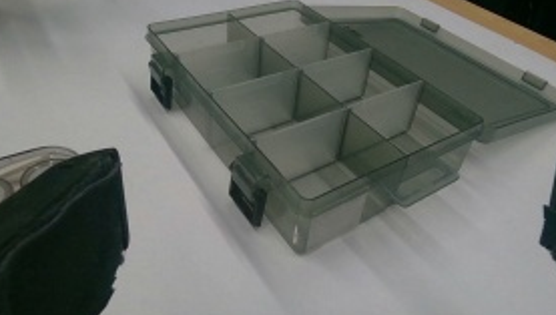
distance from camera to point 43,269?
approximately 6.4 centimetres
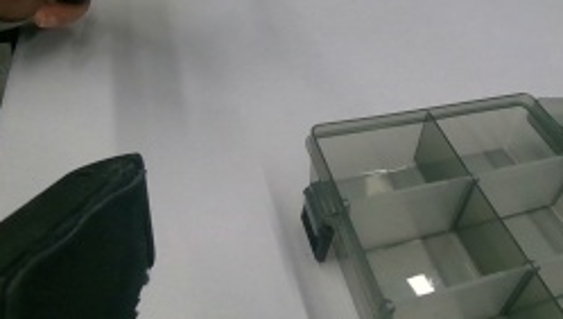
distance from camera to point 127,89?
approximately 32.3 centimetres
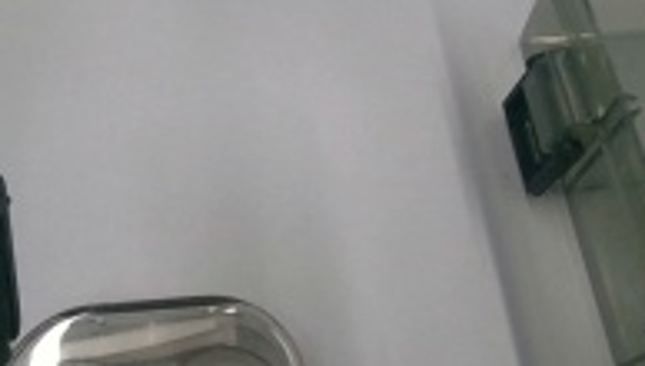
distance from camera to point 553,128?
approximately 16.6 centimetres
